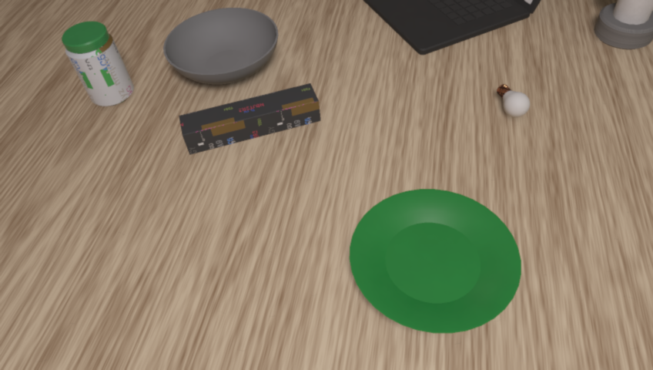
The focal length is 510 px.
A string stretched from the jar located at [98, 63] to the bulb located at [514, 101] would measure 0.580 m.
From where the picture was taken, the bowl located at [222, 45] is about 0.865 m away.
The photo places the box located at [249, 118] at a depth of 0.694 m.
